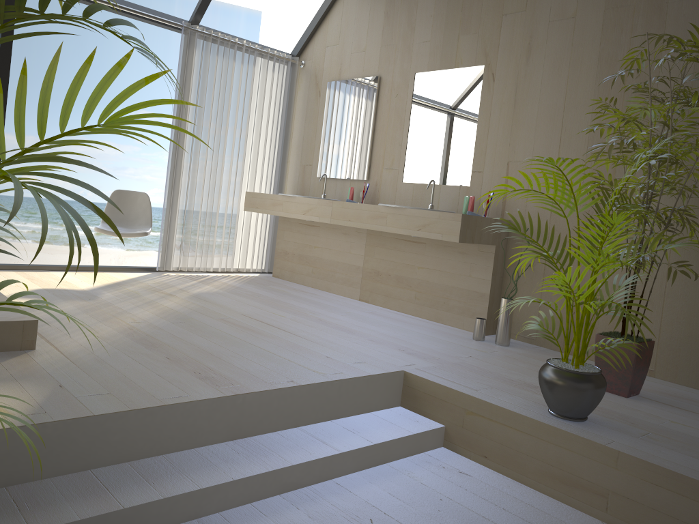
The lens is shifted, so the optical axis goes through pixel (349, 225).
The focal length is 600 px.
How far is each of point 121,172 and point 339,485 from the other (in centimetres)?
1370

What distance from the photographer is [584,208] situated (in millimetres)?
2349

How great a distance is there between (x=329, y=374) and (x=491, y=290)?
5.52 ft

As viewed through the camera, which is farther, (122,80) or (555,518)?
(122,80)

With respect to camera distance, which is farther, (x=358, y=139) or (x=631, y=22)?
(x=358, y=139)

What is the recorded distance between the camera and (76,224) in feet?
46.5

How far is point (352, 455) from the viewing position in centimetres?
228

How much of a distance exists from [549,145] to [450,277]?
3.61 feet

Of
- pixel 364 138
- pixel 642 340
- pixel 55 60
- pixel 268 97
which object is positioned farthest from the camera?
pixel 268 97

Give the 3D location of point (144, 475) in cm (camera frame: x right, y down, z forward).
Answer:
(-64, 78, 189)

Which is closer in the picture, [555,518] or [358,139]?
[555,518]

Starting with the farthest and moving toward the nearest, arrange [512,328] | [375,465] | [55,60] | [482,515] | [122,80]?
[122,80], [512,328], [375,465], [482,515], [55,60]

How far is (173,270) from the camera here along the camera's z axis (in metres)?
5.24

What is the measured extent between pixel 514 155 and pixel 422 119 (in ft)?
2.93

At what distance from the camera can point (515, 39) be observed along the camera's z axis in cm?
410

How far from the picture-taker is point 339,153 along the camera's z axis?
5.31 m

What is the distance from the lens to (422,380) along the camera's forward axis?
2765 millimetres

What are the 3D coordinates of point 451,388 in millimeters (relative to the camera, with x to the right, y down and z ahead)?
(446, 712, 2643)

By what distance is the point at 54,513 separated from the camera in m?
1.62

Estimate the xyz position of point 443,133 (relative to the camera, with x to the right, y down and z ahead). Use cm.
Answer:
(70, -69, 450)

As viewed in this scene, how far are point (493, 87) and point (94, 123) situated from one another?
12.3 metres

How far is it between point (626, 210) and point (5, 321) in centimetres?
256

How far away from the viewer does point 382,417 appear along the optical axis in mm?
2666
